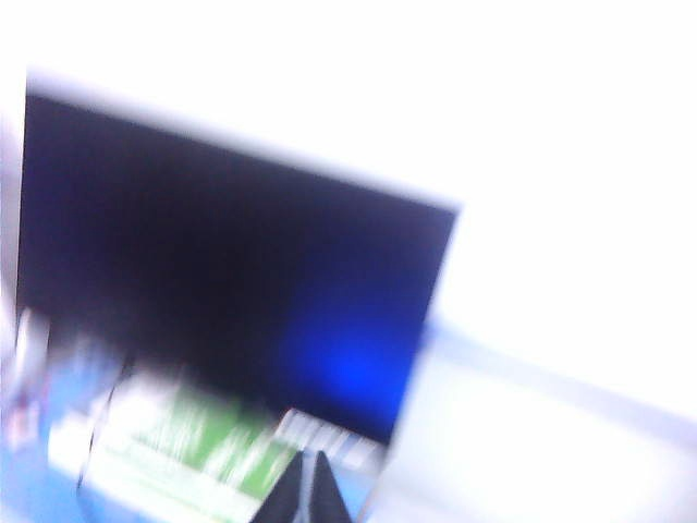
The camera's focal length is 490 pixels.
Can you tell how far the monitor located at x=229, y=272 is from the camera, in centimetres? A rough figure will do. 56 centimeters
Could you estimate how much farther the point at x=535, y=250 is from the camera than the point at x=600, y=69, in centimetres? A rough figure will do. 8 centimeters
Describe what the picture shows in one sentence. A blurry, tilted view shows a large dark screen with a blue glow in one corner against a bright white background, with blurred green, white and blue things below it and dark gripper tips at the bottom edge.
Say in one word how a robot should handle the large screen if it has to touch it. Gently
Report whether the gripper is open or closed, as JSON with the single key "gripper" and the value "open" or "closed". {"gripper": "closed"}
